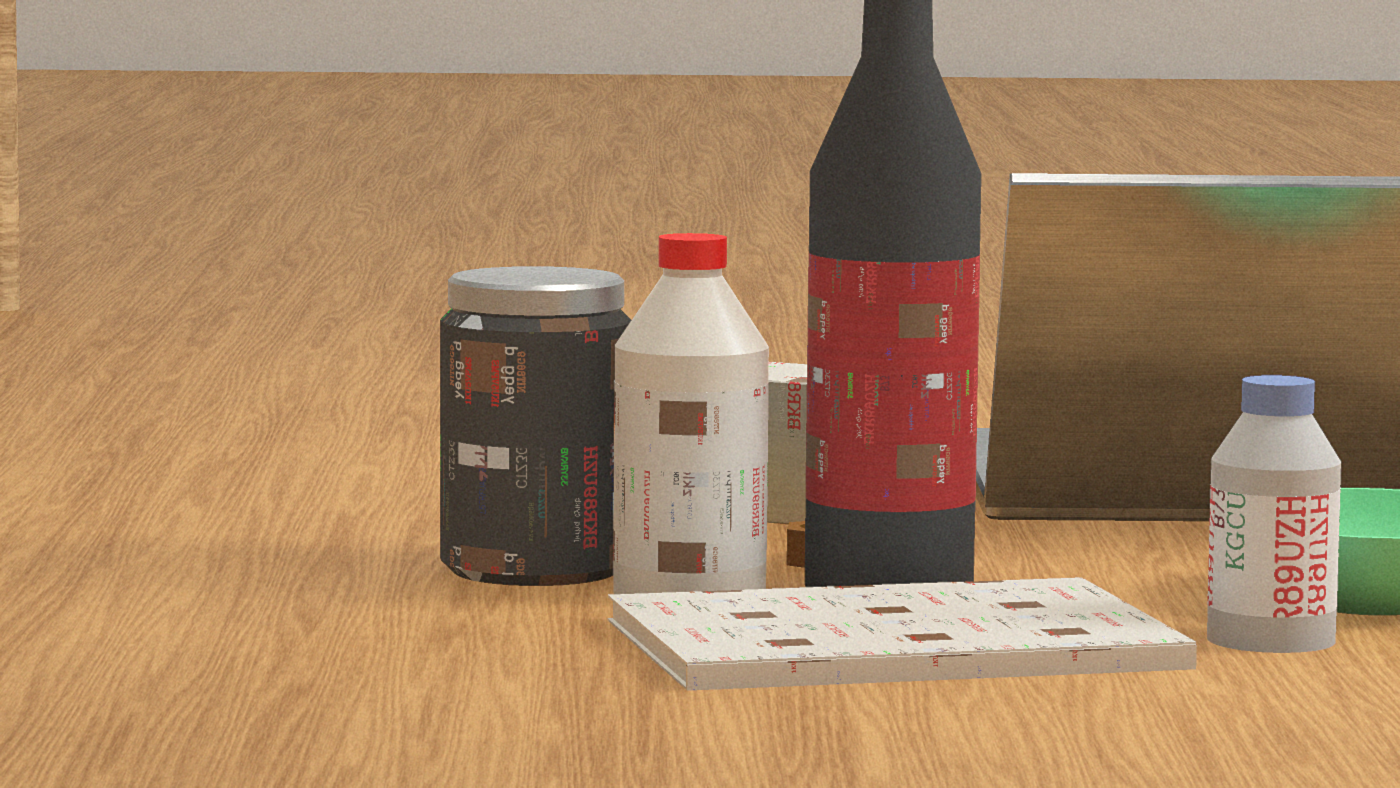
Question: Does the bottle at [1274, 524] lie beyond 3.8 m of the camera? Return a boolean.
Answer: false

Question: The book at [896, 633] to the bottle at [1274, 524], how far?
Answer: around 0.16 m

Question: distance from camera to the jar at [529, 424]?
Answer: around 1.92 m

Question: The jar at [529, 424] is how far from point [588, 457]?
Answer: around 0.03 m

